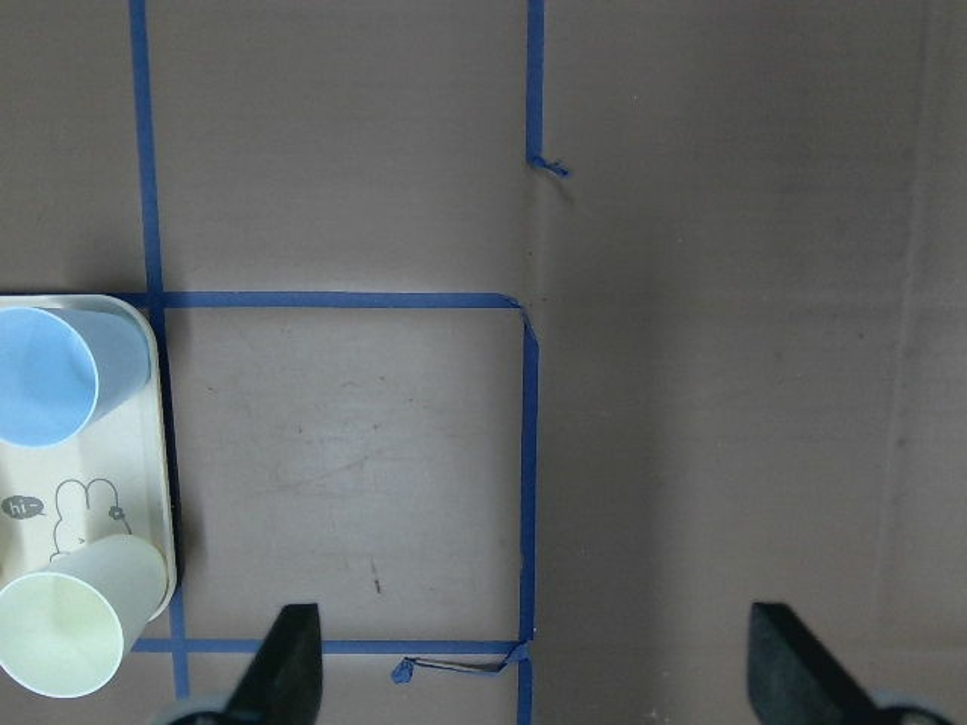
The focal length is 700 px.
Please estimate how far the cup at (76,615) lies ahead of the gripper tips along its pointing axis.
roughly 0.277 m

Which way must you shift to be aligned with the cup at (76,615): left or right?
left

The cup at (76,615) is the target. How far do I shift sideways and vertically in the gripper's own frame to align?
left 0.281 m and down 0.137 m

